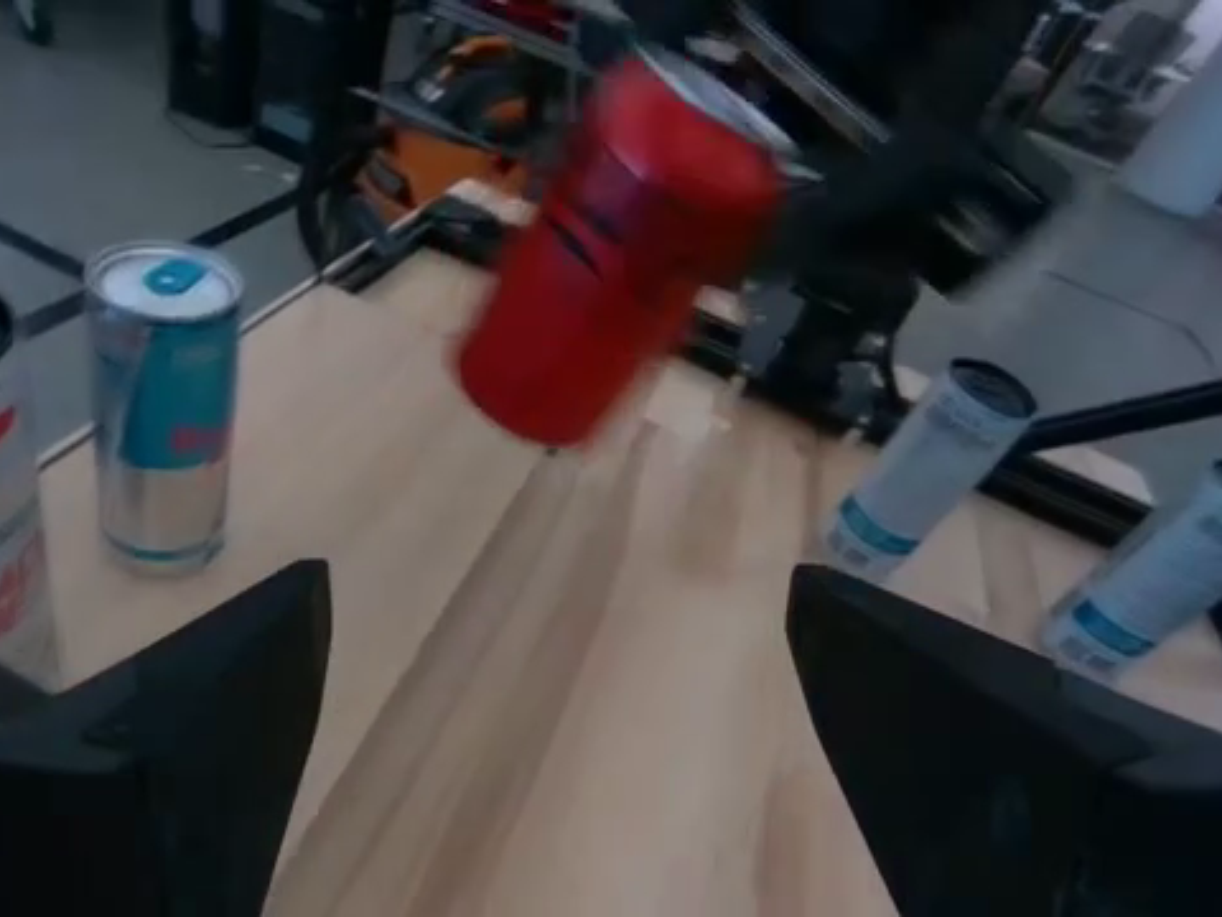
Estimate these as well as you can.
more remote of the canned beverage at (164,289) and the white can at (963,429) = The white can.
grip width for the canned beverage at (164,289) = 0.05 m.
